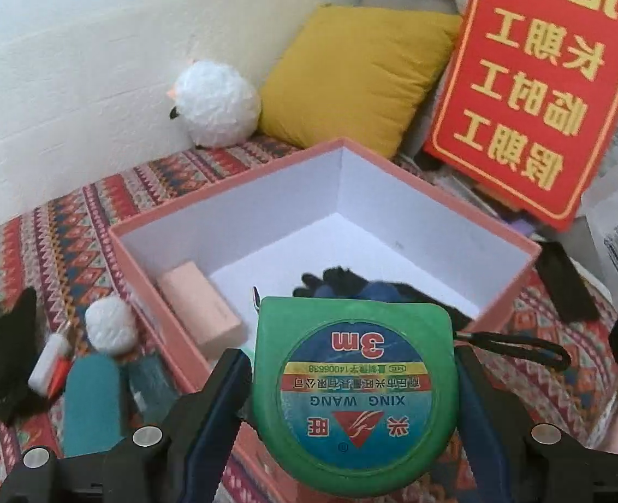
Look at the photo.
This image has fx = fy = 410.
[INFO] camera depth of the red sign @ (550, 57) (centimeters): 47.0
[INFO] direct distance the open pink box @ (223, 202)–the yellow cushion @ (359, 74) (centimeters): 38.1
[INFO] more distant of the white pompom @ (111, 325) / the point at (166, 65): point at (166, 65)
[INFO] the open pink box @ (223, 202) camera distance (centimeters): 46.2
[INFO] distance from camera to the white fluffy toy @ (217, 104) (centimeters): 71.1
[INFO] more distant: the yellow cushion @ (359, 74) or the teal cylinder @ (91, 407): yellow cushion
